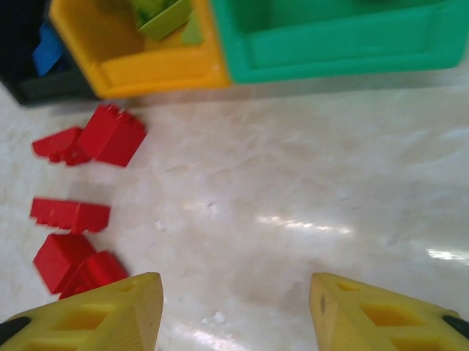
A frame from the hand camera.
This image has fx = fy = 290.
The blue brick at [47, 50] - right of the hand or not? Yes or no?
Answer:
no
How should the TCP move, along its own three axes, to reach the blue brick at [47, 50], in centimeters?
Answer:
17.3 centimeters left / 6.5 centimeters up / 22.3 centimeters forward
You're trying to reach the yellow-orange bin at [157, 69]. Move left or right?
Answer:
left
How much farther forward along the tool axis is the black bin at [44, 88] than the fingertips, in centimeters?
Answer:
19.8 centimeters
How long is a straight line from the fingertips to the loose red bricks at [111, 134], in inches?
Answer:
6.9 inches
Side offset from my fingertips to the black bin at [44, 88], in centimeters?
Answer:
17.1 centimeters left
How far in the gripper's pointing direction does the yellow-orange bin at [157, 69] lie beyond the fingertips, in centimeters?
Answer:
14.3 centimeters
